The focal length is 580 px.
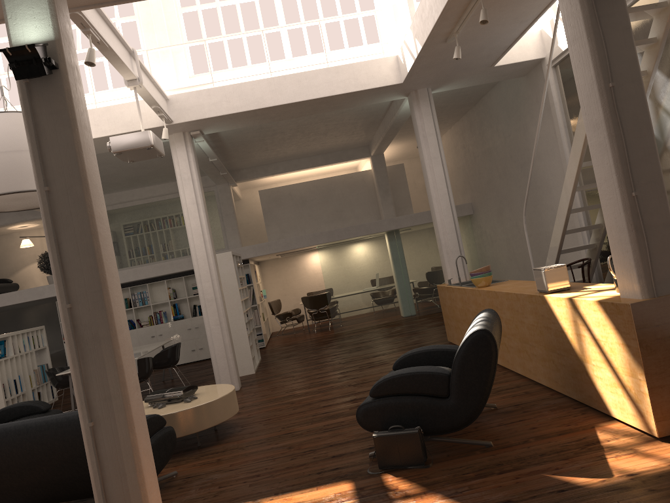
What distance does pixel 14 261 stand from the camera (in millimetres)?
20753

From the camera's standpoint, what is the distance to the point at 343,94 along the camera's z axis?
1064 centimetres

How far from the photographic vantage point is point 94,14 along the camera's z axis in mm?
6629

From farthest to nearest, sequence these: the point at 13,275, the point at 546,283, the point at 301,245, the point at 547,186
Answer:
the point at 13,275, the point at 301,245, the point at 547,186, the point at 546,283

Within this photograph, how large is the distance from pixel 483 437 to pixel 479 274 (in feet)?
12.0

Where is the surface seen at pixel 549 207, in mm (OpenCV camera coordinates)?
(4423, -909, 11941)

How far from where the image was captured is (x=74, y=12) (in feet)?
19.4

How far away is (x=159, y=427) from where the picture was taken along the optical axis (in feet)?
20.4

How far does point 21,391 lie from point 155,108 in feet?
23.1

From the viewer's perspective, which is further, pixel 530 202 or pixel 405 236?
pixel 405 236

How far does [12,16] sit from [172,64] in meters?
6.94

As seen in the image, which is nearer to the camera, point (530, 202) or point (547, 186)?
point (547, 186)

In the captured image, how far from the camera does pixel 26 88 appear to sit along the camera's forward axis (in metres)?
4.64

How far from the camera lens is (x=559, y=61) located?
10.5m

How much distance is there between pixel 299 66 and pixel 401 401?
800 centimetres

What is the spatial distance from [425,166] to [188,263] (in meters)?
8.00

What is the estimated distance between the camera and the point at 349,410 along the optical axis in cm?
784

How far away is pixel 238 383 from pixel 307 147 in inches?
296

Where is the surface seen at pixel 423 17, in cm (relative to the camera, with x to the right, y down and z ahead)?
(130, -344, 852)

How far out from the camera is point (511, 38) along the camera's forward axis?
9371 millimetres

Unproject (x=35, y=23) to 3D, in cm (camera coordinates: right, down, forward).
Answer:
(-242, -184, 468)

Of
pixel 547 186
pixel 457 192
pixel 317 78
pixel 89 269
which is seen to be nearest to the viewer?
pixel 89 269
